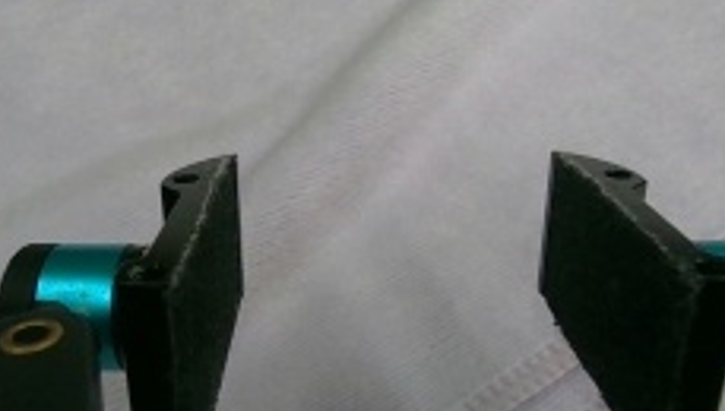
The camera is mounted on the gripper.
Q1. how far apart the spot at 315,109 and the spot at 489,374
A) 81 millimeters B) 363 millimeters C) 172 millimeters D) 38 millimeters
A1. A

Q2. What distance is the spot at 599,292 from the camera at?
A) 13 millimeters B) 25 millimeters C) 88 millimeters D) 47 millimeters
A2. C

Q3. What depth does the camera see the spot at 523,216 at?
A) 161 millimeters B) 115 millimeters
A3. A

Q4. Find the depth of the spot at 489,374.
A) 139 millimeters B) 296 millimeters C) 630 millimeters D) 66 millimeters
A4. A

